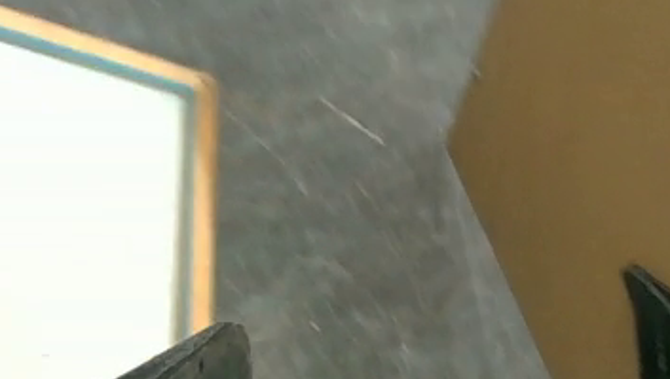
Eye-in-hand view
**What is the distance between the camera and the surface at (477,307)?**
688 mm

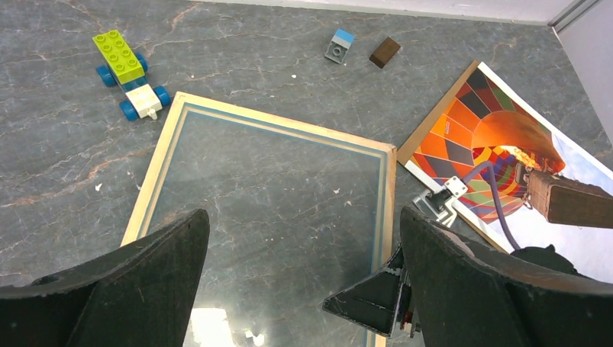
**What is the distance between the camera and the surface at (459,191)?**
356 mm

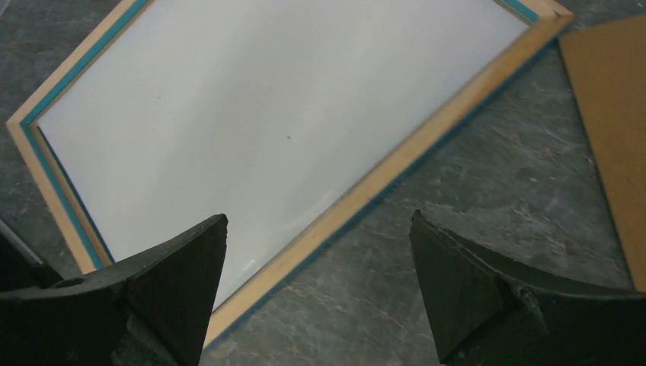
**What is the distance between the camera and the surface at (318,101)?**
288 mm

